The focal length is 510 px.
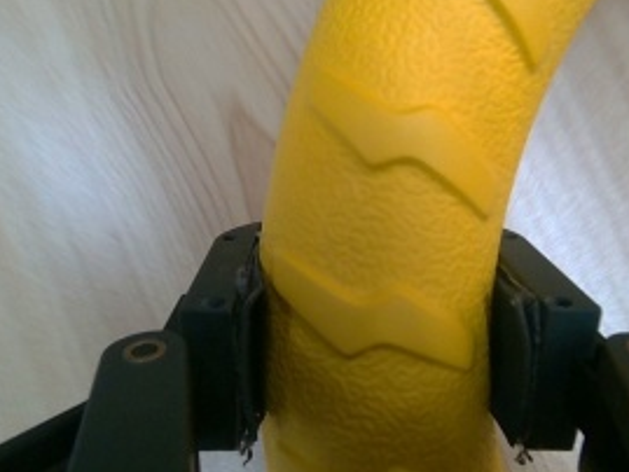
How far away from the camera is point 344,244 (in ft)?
0.212

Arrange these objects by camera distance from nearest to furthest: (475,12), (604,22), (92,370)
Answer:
(475,12) → (604,22) → (92,370)

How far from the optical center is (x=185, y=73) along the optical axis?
0.426ft

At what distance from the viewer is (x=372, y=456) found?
0.066 meters

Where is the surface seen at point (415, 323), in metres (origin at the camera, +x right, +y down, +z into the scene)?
(0.013, 0.011, 0.065)

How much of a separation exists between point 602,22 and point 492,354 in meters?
0.089

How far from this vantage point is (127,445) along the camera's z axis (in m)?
0.052

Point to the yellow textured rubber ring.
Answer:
(389, 244)

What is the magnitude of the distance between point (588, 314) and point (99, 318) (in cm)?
11.6

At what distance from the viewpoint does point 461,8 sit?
58 millimetres

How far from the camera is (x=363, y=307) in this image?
6.5cm

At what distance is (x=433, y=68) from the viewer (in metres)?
0.059

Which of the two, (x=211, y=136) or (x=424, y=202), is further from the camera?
(x=211, y=136)

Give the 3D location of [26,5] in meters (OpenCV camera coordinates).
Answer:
(-0.077, -0.061, 0.135)

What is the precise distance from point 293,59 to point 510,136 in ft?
0.248

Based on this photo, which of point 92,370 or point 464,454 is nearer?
point 464,454

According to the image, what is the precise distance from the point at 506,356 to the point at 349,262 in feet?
0.089

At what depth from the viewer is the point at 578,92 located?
0.384ft
